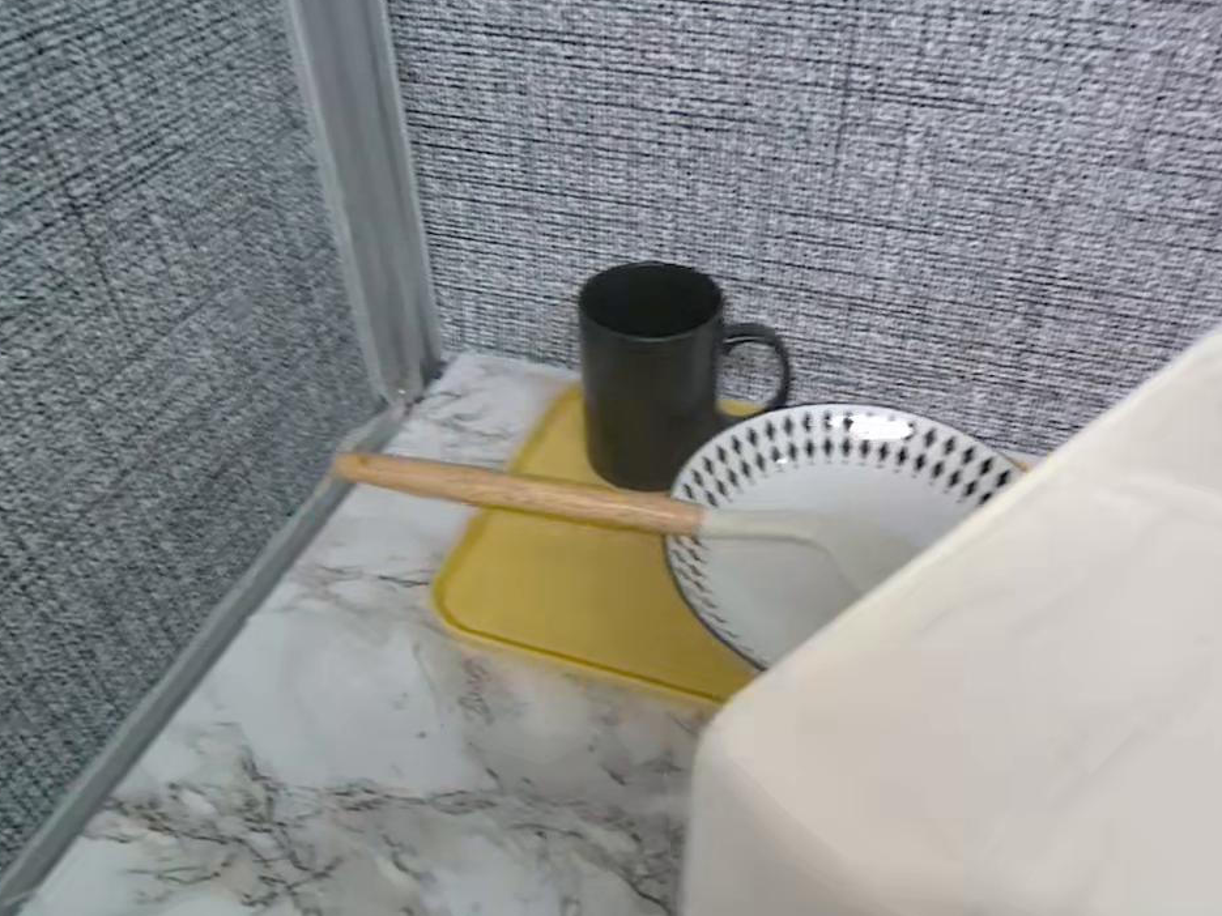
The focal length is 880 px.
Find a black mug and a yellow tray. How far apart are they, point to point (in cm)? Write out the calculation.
Black mug: pixel (642, 392), depth ≈ 45.6 cm
Yellow tray: pixel (563, 593), depth ≈ 44.4 cm
Difference across the image ≈ 10.5 cm
Depth difference = 45.6 − 44.4 = 1.2 cm
Total distance = √(difference across the image² + depth difference²) = √(10.5² + 1.2²) = 10.6 cm
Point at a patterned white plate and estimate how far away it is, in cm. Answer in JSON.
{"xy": [885, 468], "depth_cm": 48.7}
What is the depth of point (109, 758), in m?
0.428
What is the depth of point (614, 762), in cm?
37.9
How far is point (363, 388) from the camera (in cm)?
59.4
